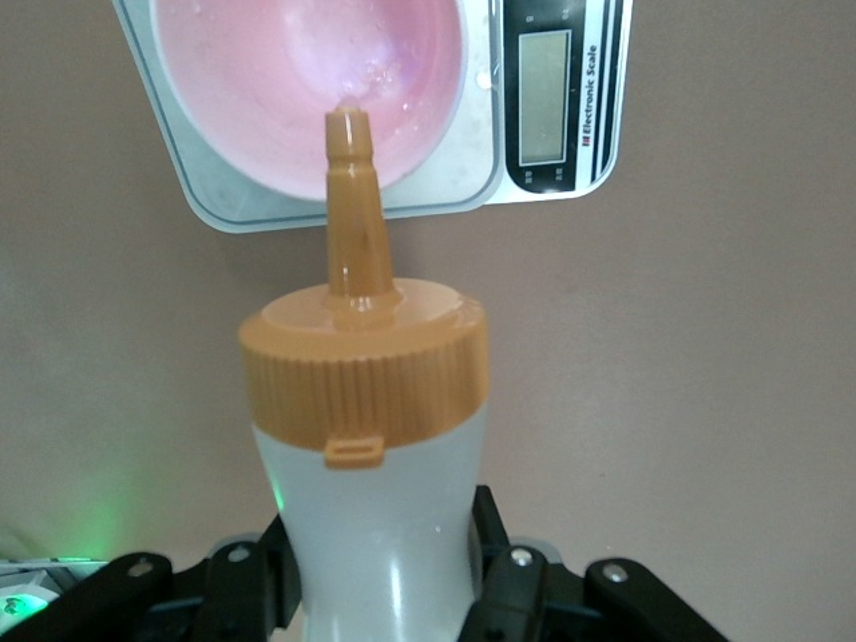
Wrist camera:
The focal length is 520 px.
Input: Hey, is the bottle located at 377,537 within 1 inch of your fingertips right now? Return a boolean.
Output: False
